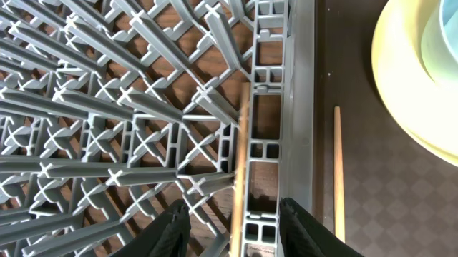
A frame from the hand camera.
[request] Seen from my wrist camera, is the yellow plate at (422, 104) above or below my line, and how far?
[reply] 0.9 cm up.
[request] Is the yellow plate at (422, 104) further left than the gripper is?
[reply] No.
[request] Would moving the gripper 20 cm in its pointing direction leave it still before the yellow plate at (422, 104)?
[reply] No.
